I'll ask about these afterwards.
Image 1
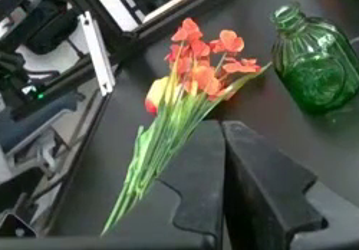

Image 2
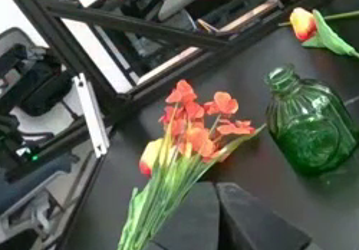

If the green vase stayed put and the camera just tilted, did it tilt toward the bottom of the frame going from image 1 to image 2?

No.

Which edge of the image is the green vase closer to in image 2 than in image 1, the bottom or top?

Bottom.

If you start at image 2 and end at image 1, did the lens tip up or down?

Down.

